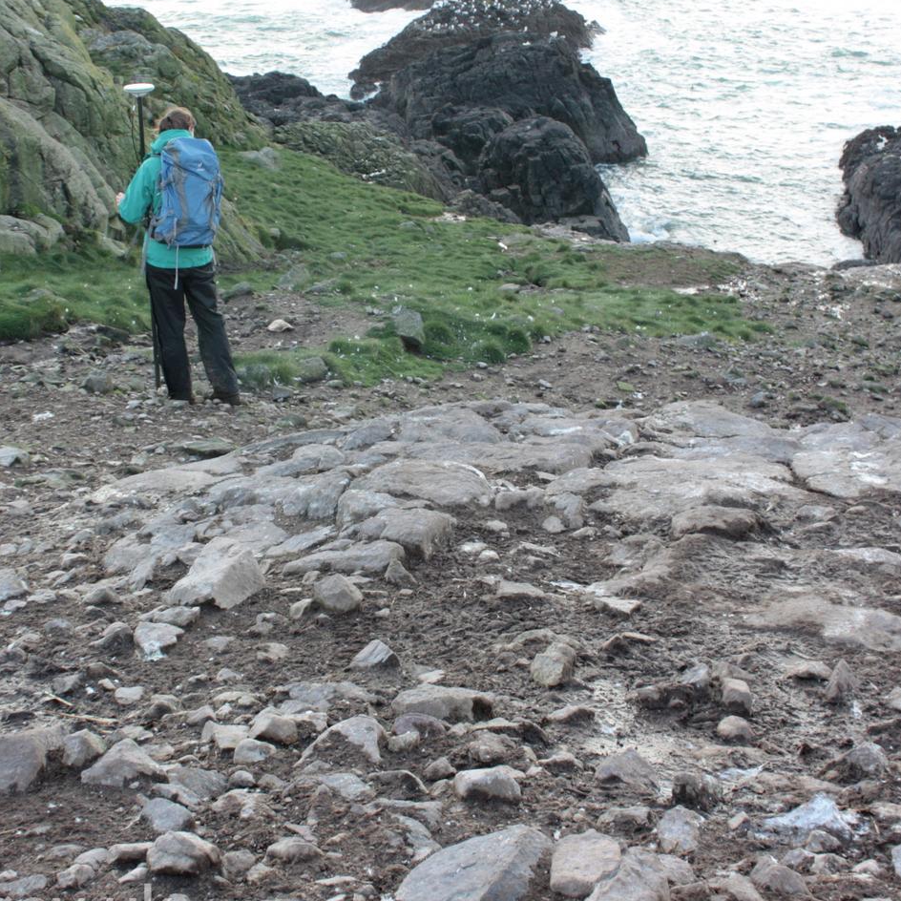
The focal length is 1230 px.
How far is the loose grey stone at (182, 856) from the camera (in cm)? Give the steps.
Endpoints: (145, 854), (221, 854)
Real size ≈ 26.5 cm
Apparent size = 221 - 145 = 76 px
Distance from the camera = focal length · real size / apparent size = 1230 · 26.5 / 76 = 428.9 cm
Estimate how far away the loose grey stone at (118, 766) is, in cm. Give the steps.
Endpoints: (81, 781), (161, 765)
Real size ≈ 32.3 cm
Apparent size = √((161 - 81)² + (781 - 765)²) = 82 px
Distance from the camera = focal length · real size / apparent size = 1230 · 32.3 / 82 = 484.5 cm
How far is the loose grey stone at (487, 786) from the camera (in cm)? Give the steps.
Endpoints: (453, 784), (520, 784)
Real size ≈ 25.9 cm
Apparent size = 520 - 453 = 67 px
Distance from the camera = focal length · real size / apparent size = 1230 · 25.9 / 67 = 475.5 cm
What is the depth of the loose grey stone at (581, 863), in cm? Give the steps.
Endpoints: (550, 859), (622, 859)
Real size ≈ 24.0 cm
Apparent size = 622 - 550 = 72 px
Distance from the camera = focal length · real size / apparent size = 1230 · 24.0 / 72 = 410.0 cm
